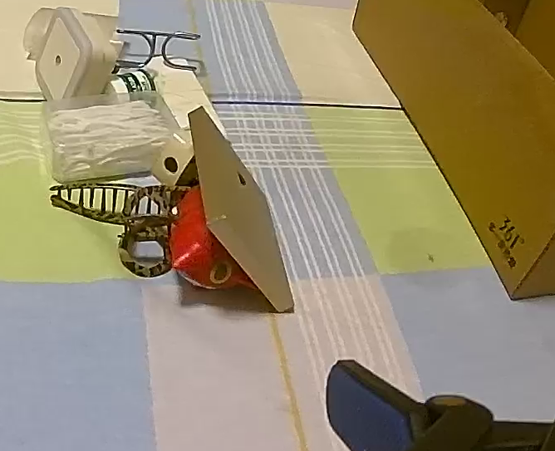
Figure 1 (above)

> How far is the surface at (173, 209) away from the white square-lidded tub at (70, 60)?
I'd say 13.5 centimetres.
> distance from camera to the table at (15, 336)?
The camera is 29.2 centimetres from the table at (15, 336).
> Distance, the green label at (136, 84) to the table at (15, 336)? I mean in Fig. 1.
About 20.8 centimetres apart.
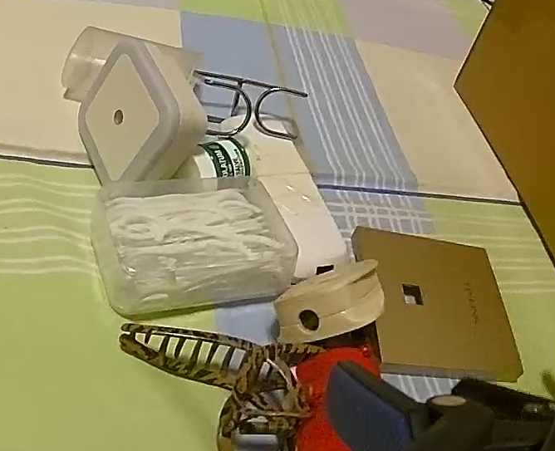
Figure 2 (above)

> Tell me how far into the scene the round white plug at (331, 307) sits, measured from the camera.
Roughly 25.1 centimetres.
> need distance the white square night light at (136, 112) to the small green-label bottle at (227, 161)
I get 5.4 centimetres.
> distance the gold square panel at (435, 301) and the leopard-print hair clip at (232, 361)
They're about 12.1 centimetres apart.
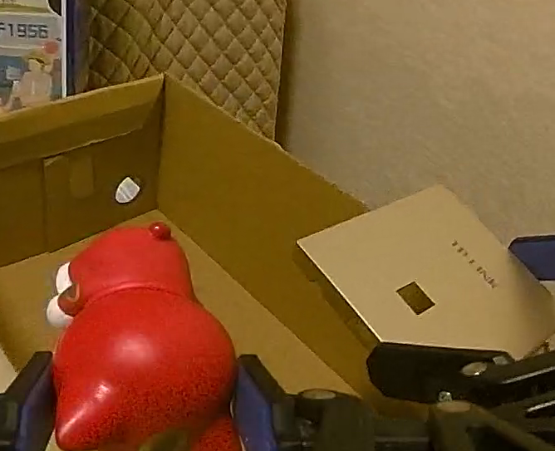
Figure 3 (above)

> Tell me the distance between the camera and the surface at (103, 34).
69.6 centimetres, roughly.
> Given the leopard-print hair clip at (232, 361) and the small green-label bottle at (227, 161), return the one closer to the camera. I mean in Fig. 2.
The leopard-print hair clip, by the look of it.
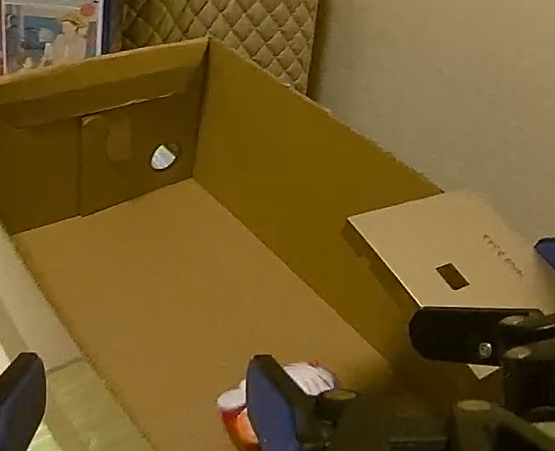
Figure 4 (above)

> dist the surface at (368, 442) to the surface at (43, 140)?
About 35.5 centimetres.
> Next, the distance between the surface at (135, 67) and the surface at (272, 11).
47.3 centimetres
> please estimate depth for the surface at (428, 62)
That's 86.3 centimetres.
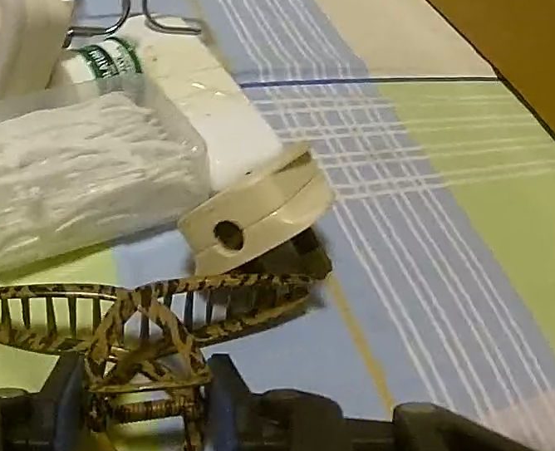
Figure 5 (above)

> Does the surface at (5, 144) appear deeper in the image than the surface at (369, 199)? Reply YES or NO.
NO
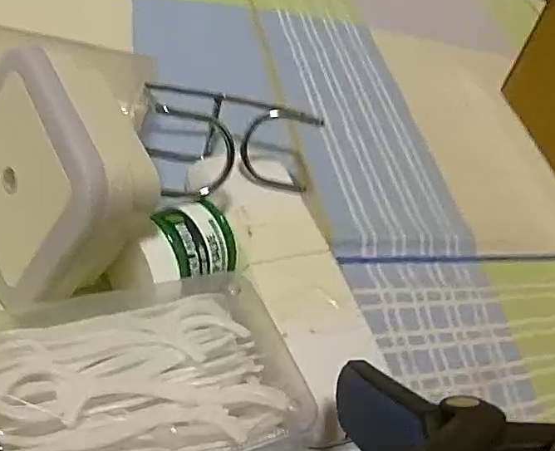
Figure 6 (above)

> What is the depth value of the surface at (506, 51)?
Estimated at 42.3 centimetres.
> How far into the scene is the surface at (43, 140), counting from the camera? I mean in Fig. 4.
Looks like 38.9 centimetres.
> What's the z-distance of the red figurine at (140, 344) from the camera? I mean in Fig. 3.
It's about 12.9 centimetres away.
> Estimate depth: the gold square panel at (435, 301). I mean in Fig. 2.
Estimated at 31.9 centimetres.
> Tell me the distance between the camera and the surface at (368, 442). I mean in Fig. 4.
Maybe 8.9 centimetres.
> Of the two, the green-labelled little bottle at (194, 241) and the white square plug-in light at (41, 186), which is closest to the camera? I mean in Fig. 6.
Closer: the white square plug-in light
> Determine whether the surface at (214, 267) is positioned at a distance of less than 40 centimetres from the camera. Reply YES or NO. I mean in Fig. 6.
YES
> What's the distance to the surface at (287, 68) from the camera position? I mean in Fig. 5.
Its depth is about 29.8 centimetres.
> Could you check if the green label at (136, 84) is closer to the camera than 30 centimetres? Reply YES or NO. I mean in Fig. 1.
NO
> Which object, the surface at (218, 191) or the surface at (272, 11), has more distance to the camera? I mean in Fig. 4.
Probably the surface at (272, 11).
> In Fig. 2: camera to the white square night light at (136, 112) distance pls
About 28.7 centimetres from the camera.
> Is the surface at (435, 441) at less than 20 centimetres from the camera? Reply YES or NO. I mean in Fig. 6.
YES
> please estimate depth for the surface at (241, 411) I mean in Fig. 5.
Around 10.9 centimetres.
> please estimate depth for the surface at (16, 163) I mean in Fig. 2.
The depth is 29.9 centimetres.
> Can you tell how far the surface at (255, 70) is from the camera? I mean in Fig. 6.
Close to 29.9 centimetres.
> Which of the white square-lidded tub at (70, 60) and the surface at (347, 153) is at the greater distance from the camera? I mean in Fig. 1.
Looks like the surface at (347, 153).
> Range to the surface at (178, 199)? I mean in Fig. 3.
50.3 centimetres or so.
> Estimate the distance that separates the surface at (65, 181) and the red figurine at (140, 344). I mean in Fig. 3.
roughly 33.5 centimetres
